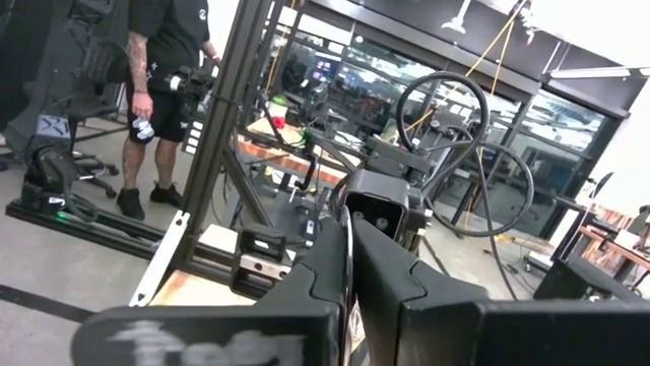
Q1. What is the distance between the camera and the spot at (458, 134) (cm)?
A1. 43 cm

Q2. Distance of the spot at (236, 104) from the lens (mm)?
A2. 483 mm

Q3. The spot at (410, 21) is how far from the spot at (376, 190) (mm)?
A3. 4180 mm

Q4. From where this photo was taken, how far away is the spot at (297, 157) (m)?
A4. 1.59 m

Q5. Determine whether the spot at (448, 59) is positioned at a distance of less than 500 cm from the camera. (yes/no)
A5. yes

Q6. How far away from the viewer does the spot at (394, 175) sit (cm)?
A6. 29 cm

